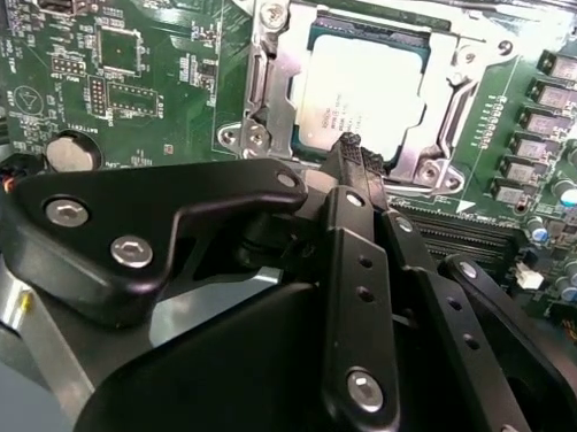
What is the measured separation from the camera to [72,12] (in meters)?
0.157

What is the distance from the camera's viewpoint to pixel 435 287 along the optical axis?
0.308 feet

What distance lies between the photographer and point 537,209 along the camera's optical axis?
0.611 ft

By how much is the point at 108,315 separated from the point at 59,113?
151 mm

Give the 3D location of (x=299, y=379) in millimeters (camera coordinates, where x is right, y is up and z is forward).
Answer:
(2, -25, 70)

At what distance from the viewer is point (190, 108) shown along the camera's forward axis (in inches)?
7.23

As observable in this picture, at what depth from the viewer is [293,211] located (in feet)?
0.363

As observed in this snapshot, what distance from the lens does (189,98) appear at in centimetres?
18.1

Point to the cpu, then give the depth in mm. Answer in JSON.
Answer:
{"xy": [352, 94], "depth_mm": 163}

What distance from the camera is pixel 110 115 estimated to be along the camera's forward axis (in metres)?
0.190

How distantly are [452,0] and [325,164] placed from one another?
7.0 centimetres

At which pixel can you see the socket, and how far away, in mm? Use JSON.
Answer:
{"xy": [260, 75], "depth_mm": 166}

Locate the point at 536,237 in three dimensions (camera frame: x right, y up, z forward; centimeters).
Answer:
(10.3, -0.9, 18.4)

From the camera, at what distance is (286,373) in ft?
0.230

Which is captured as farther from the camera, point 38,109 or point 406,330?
point 38,109

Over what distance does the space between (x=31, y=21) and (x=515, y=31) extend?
0.581 feet

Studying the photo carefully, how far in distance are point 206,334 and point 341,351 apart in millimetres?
21

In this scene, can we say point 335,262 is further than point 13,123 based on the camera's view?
No

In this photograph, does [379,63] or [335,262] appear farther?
[379,63]
